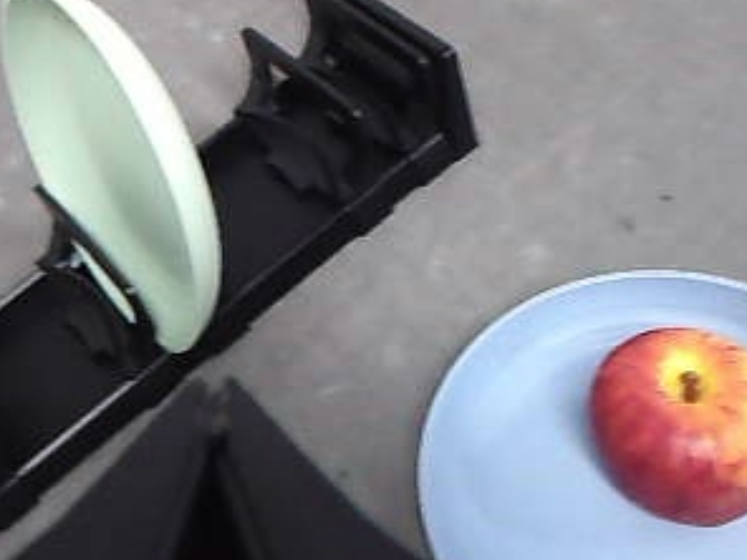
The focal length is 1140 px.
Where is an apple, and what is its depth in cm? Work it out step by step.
Position in the image: (687, 404)
Edges: (688, 329), (688, 523)
Apparent size = 523 - 329 = 194 px
Physical size: about 7.6 cm
Depth = focal length * physical size / apparent size = 1140 * 7.6 / 194 = 44.7 cm
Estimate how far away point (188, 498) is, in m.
0.10
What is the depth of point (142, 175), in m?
0.58
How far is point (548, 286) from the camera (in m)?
0.57
